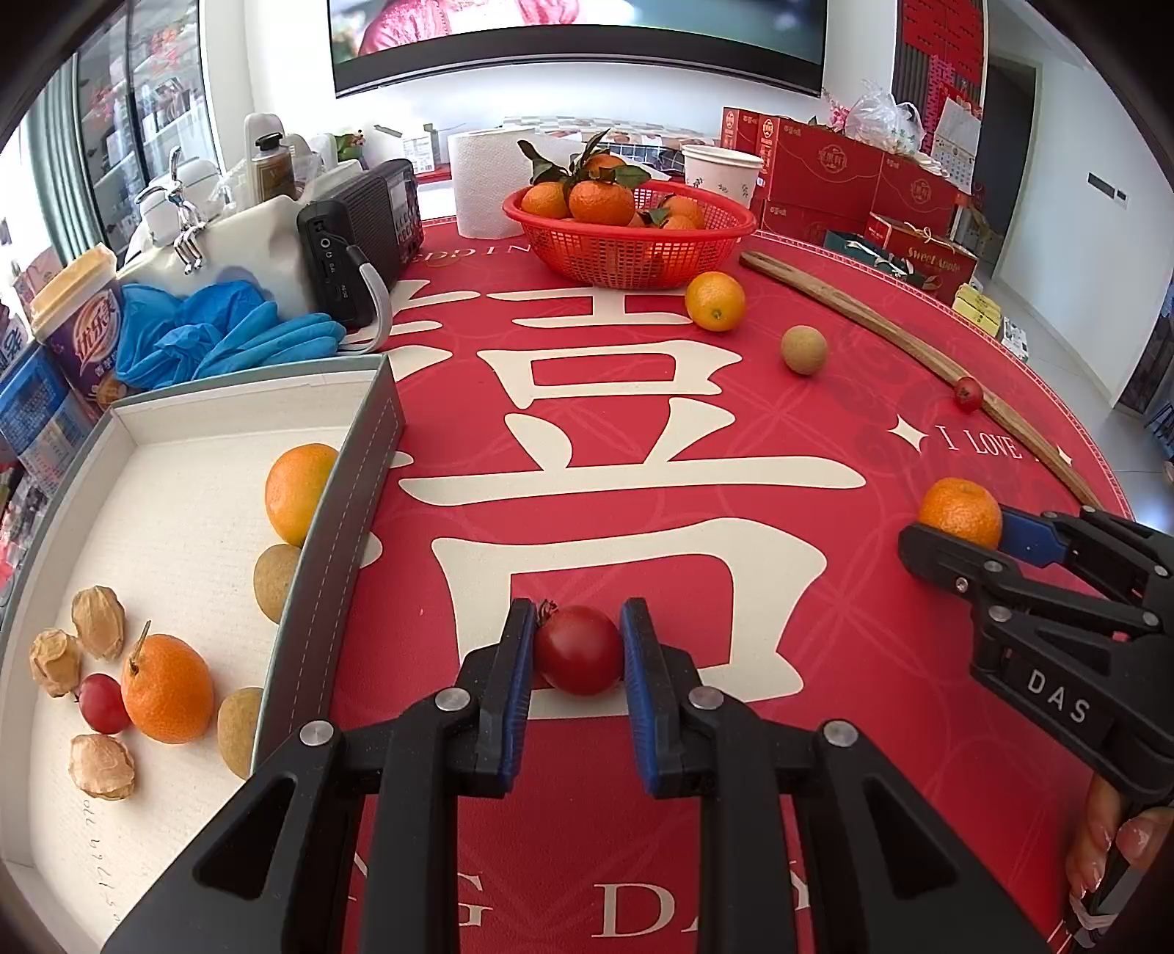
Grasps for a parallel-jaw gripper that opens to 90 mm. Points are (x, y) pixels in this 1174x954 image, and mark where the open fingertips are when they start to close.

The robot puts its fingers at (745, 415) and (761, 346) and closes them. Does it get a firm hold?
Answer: No

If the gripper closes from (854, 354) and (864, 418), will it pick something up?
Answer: No

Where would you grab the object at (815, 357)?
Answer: [[776, 341], [825, 388]]

